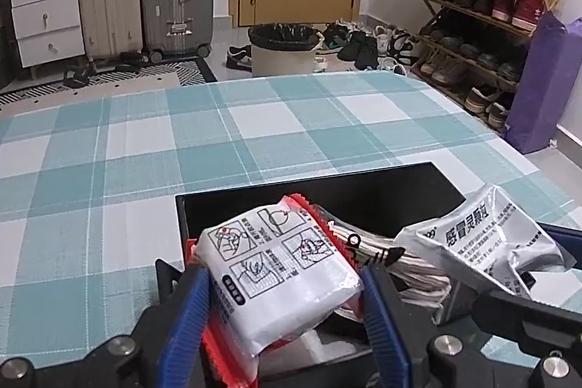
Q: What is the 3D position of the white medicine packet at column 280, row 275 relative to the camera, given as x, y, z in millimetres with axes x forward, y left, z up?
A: 118, 2, -32
